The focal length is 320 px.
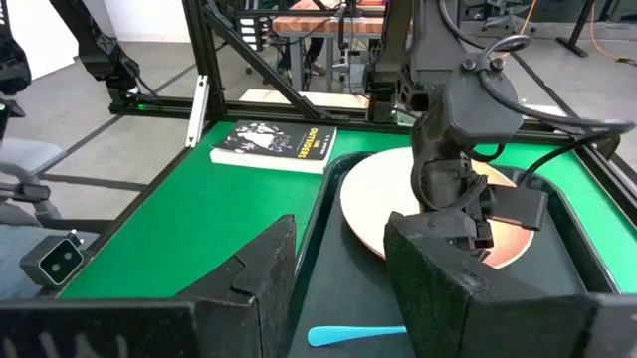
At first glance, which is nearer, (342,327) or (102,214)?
(342,327)

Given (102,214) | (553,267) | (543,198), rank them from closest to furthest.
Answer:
(543,198) < (553,267) < (102,214)

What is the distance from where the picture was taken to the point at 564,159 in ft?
1.795

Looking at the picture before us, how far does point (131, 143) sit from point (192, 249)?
2.177 metres

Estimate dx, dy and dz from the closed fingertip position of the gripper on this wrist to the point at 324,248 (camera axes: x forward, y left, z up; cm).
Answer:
(30.3, 0.0, -7.2)

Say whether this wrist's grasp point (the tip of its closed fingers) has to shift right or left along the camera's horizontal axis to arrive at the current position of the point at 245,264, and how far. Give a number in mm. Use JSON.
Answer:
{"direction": "left", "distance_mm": 26}

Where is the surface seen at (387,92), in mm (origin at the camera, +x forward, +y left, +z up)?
(605, -133, 156)

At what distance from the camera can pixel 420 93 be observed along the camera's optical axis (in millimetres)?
309

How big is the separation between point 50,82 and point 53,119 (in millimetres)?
1014

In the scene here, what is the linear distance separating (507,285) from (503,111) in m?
0.217

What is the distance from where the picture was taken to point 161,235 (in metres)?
0.445

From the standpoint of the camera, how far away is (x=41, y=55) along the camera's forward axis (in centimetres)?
336.5

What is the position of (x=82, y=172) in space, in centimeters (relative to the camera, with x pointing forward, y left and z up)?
(201.2, 146.9, 2.5)

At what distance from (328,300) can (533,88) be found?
2951 mm

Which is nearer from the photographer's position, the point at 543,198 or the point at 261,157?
the point at 543,198

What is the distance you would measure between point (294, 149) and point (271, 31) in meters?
1.210

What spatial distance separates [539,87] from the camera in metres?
2.594

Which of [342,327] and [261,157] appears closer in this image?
[342,327]

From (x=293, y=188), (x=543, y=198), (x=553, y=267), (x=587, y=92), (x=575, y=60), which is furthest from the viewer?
(x=575, y=60)

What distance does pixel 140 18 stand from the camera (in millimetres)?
3765

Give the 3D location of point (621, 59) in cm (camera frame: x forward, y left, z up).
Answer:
(296.5, -282.3, 108.5)

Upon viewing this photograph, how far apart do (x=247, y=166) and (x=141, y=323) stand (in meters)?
0.540

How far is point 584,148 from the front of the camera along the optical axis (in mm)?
552

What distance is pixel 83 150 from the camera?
2.215 m

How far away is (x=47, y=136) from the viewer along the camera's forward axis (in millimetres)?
2388

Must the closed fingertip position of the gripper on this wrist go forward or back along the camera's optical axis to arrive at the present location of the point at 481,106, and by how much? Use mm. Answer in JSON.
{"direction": "forward", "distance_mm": 134}

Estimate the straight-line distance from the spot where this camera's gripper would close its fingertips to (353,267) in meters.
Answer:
0.294
